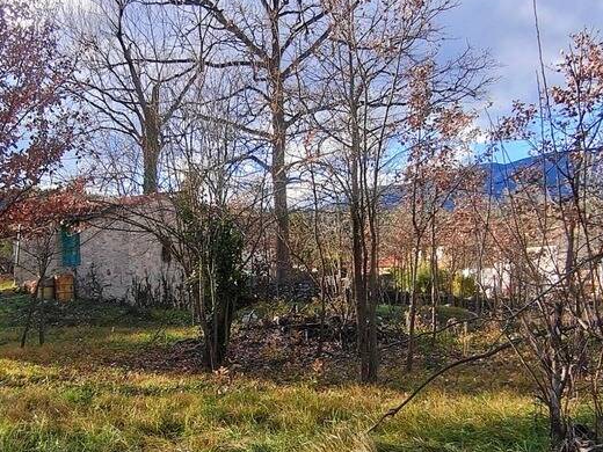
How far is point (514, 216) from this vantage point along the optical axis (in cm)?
362

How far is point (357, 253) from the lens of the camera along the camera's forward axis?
635 centimetres

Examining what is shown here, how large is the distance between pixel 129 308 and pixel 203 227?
23.7ft

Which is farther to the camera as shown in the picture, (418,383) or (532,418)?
(418,383)

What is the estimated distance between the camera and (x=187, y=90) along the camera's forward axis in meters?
7.80

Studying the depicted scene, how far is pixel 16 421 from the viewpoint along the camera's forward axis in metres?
4.23

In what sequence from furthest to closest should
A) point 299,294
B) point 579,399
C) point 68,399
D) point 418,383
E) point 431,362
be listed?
point 299,294
point 431,362
point 418,383
point 68,399
point 579,399

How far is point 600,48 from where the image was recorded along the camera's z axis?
5.71 metres

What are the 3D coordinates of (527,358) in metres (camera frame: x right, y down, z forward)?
(1.41, 0.85, 3.62)

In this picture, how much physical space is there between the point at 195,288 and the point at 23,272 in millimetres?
12368

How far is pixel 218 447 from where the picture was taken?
3.75 metres

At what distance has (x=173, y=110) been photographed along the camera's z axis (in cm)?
763

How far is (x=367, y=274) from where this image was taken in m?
6.67

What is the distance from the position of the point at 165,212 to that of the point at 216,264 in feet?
9.87

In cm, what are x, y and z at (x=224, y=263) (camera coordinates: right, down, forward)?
(-107, 52, 757)

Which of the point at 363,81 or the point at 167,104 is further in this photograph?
the point at 167,104

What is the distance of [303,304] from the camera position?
35.1 ft

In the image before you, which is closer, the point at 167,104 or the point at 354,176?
the point at 354,176

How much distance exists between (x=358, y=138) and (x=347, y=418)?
2.98m

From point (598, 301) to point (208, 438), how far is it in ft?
9.00

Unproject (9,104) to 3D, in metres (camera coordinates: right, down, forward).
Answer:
(-3.49, -1.45, 6.37)

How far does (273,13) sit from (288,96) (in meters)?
1.17

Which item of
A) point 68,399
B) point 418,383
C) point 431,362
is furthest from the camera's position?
point 431,362
